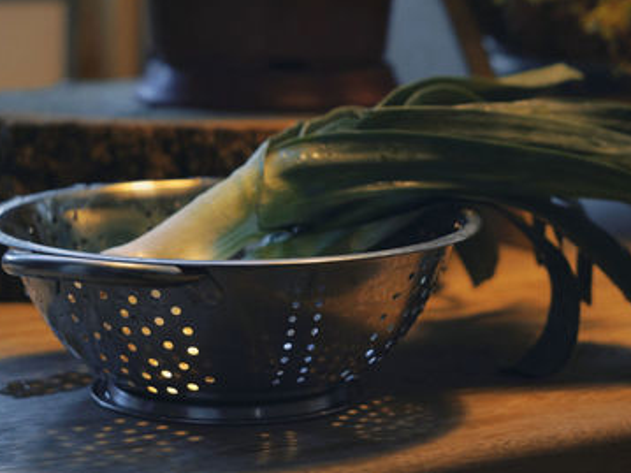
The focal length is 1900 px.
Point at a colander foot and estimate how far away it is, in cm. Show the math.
Pixel: (222, 408)
Endpoints: (92, 394), (345, 405)
Size in pixels = √((345 − 92)² + (405 − 394)²) = 253 px
Real size ≈ 12.5 cm
Depth = focal length × real size / size in pixels = 1900 × 12.5 / 253 = 93.9 cm
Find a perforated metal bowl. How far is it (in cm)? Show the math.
Pixel: (210, 306)
Endpoints: (6, 268), (399, 334)
Size in pixels = √((399 − 6)² + (334 − 268)²) = 399 px
Real size ≈ 18.8 cm
Depth = focal length × real size / size in pixels = 1900 × 18.8 / 399 = 89.5 cm
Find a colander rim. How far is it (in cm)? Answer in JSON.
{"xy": [25, 245], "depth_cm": 87.1}
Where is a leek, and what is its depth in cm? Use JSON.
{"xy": [475, 166], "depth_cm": 94.6}
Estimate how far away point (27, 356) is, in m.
1.059
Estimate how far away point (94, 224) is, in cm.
102.7
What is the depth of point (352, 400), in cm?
96.4
